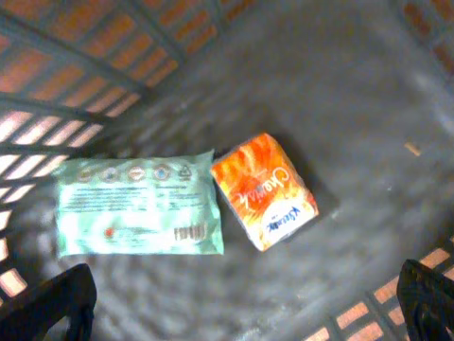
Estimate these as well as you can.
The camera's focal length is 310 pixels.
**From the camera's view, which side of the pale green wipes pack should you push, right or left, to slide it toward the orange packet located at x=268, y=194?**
Left.

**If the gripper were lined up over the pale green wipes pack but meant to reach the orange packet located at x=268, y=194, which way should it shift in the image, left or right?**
Right.

